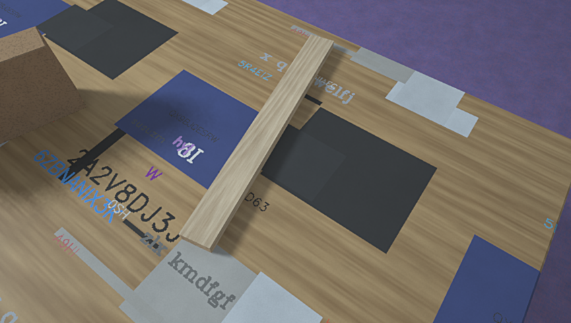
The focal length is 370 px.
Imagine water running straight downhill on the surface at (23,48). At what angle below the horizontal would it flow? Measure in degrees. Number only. 0
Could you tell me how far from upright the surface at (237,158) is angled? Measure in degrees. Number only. 90
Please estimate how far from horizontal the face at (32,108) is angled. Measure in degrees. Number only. 90
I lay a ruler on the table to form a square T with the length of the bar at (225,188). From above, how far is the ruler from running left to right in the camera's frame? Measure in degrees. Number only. 25
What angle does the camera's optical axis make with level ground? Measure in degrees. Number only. 56
